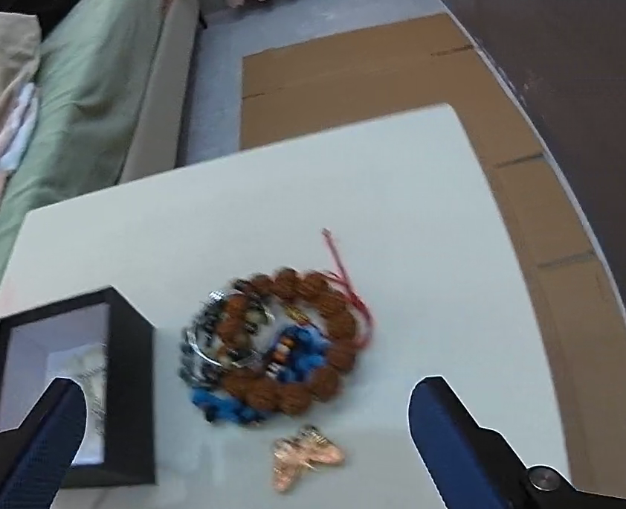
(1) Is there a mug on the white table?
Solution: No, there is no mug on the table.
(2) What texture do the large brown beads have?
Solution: Rough and bumpy
(3) Find the distance between the brooch at (304, 456) and pixel (471, 17). Give it in centimeters.
Solution: 124.9 cm
(4) Tell me the distance from the camera to the brooch at (304, 456). Give it in centimeters.
Solution: 23.5 cm
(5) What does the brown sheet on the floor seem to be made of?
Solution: Cardboard
